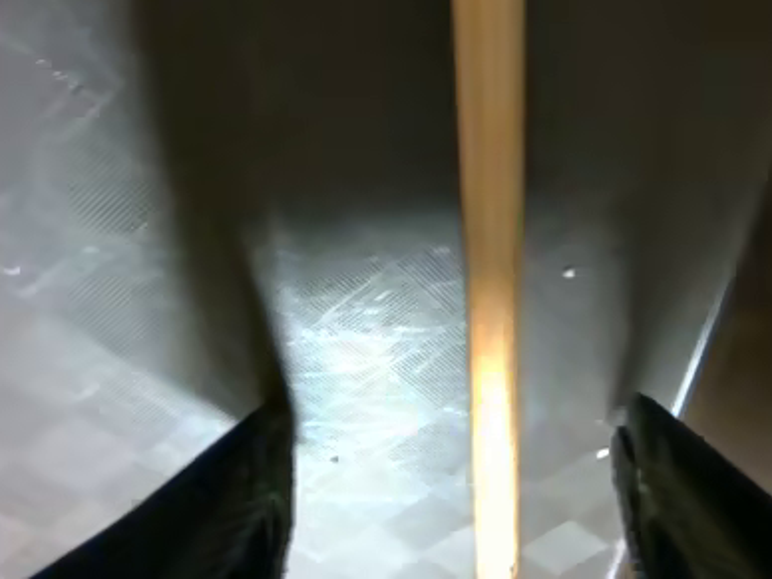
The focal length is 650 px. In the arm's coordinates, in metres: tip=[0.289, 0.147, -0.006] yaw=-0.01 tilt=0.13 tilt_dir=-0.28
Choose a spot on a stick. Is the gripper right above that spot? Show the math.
Stick: pixel (486, 162)
Spot straight below the gripper: (437, 422)
Offset right in the picture ≈ 0.005 m
Offset up in the picture ≈ 0.045 m
Picture right, in the arm's axes = (cos(yaw), sin(yaw)) = (cos(-0.01), sin(-0.01)) = (1.000, -0.010)
Picture up, in the arm's axes = (-sin(yaw), cos(yaw)) = (0.010, 1.000)
Move = offset right · picture right + offset up · picture up = 0.005 · (1.000, -0.010) + 0.045 · (0.010, 1.000) = (0.005, 0.045) m
Goal = tip + move = (0.289, 0.147) + (0.005, 0.045) = (0.294, 0.192) m
Length of the move = √(0.005² + 0.045²) = 0.045 m
Lined up (within 0.02 m)? 0.045 ≥ 0.02, so no
